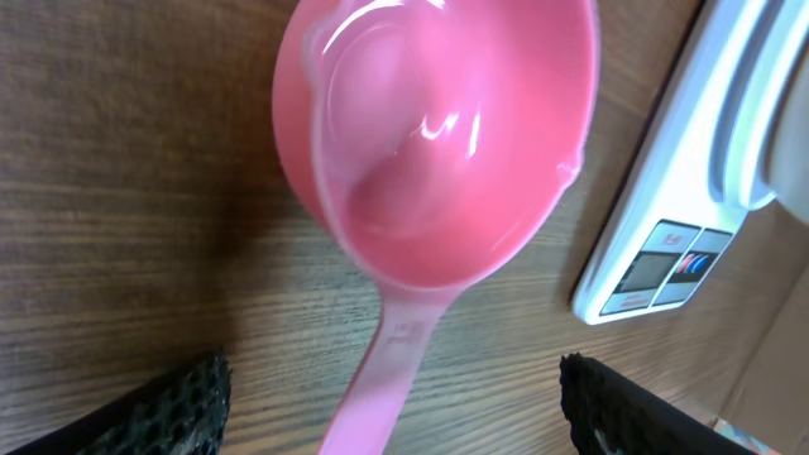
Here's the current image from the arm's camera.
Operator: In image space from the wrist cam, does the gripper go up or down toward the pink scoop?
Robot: Up
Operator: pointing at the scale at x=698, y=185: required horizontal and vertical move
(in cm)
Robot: 14.0 cm right; 0.6 cm up
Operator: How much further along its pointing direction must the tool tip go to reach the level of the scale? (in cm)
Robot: About 11.2 cm
